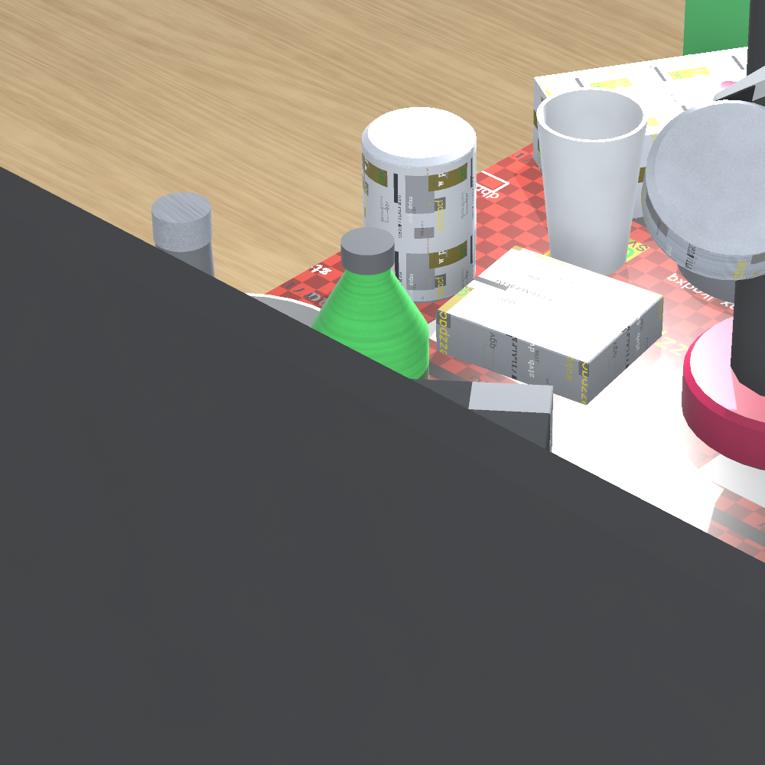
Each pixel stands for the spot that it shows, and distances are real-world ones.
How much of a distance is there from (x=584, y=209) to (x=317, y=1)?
6.998 feet

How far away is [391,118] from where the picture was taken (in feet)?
6.611

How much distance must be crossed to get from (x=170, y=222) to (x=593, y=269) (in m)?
0.565

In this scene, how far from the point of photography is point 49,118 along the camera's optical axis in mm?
3861

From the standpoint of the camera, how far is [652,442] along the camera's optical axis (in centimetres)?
190.2

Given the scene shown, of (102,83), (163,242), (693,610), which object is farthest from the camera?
(102,83)

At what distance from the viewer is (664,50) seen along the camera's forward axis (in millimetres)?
3985

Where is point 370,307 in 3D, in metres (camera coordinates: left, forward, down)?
(0.007, 1.728, -0.042)

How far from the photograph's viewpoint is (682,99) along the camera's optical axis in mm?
2121

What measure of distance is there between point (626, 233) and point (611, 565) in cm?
109.8

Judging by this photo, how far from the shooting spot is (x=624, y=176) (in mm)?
2014

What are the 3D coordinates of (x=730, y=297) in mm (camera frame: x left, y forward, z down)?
(-227, 2029, -56)

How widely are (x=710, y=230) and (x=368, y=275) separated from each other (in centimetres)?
29.2

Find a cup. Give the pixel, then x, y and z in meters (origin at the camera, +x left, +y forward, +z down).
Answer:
(590, 174), at (-0.135, 2.004, -0.135)

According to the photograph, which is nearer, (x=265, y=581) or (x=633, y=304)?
(x=265, y=581)

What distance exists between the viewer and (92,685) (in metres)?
1.228

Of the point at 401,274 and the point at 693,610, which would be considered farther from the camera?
the point at 401,274

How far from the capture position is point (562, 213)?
203.3cm
